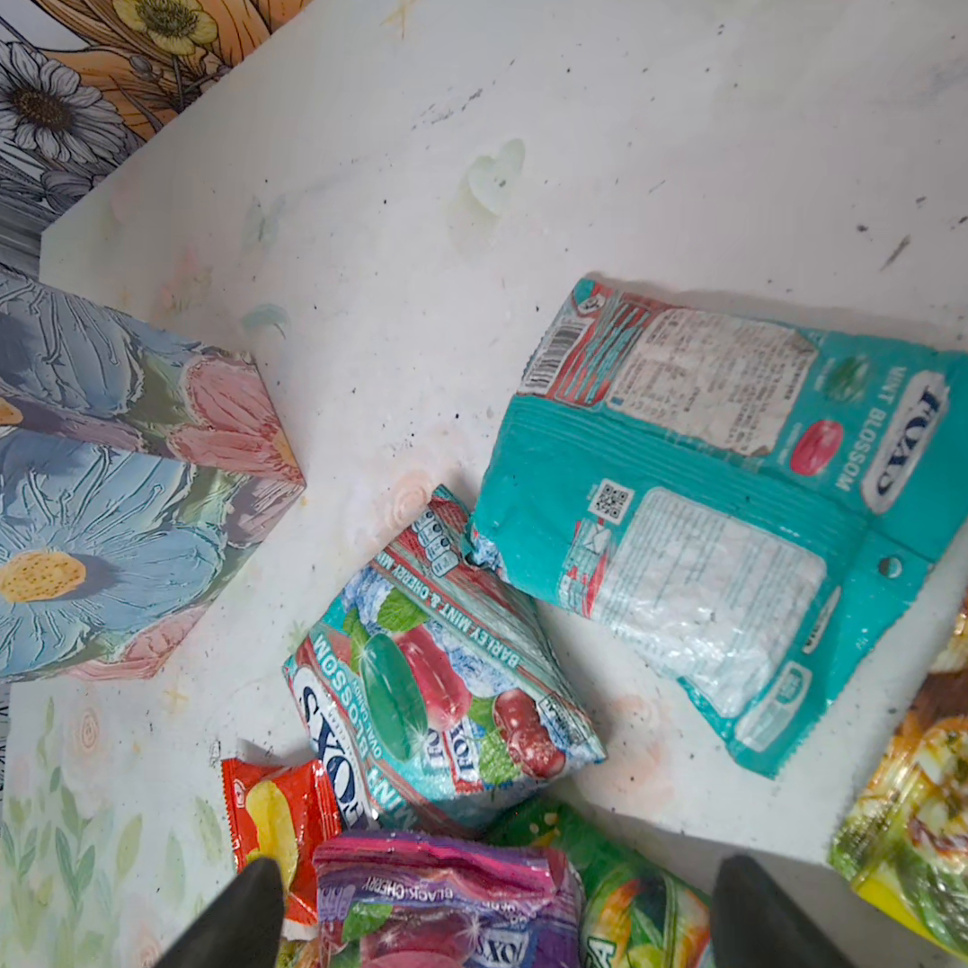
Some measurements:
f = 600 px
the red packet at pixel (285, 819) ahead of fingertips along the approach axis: 15.4cm
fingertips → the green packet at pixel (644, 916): 13.4cm
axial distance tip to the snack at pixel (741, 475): 11.4cm
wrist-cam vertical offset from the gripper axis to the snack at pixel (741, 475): up by 2.1cm
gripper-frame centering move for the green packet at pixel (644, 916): right by 4.7cm / down by 10.7cm
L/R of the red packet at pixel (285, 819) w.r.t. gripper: left
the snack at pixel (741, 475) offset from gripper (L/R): right by 7.3cm
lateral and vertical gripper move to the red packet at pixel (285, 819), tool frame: left by 11.2cm / down by 17.0cm
